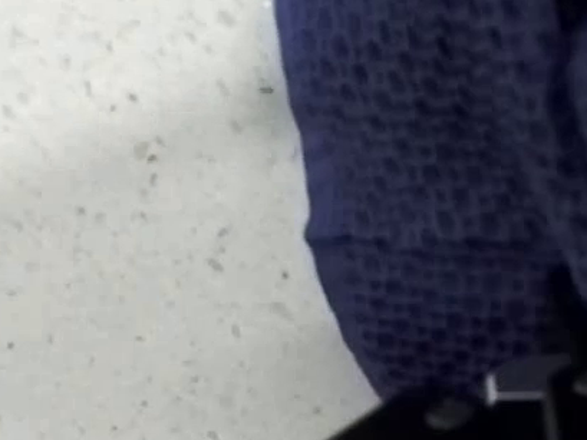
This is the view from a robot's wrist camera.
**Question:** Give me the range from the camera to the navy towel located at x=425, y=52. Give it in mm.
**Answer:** 156 mm

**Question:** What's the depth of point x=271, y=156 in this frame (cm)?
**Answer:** 22.3 cm

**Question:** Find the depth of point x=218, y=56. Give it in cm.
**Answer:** 21.8 cm

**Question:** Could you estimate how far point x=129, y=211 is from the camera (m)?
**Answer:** 0.239 m

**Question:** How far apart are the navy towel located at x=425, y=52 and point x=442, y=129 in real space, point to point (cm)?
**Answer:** 1.2 cm

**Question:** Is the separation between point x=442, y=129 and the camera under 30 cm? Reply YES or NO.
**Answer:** YES

